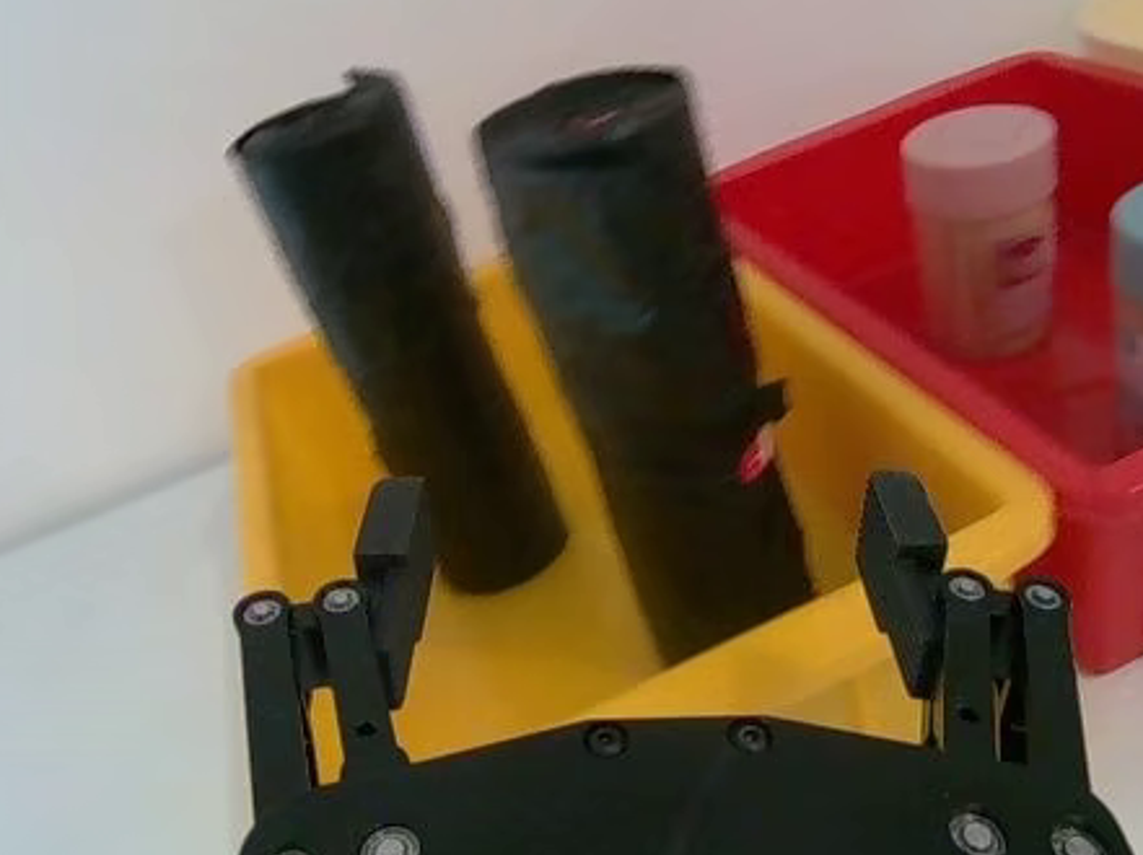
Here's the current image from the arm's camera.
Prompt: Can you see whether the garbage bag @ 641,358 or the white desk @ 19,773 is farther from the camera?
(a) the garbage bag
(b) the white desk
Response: b

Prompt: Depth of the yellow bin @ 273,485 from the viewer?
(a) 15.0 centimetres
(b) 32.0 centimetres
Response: b

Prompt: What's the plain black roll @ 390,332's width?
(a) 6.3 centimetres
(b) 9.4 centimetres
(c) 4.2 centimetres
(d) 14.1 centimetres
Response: c

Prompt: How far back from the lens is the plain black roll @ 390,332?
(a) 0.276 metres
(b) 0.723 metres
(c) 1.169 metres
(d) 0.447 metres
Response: a

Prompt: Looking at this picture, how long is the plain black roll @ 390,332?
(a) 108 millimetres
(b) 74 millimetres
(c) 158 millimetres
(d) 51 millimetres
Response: c

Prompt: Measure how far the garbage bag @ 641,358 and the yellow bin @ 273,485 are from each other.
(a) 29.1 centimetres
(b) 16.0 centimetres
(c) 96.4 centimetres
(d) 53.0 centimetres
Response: b

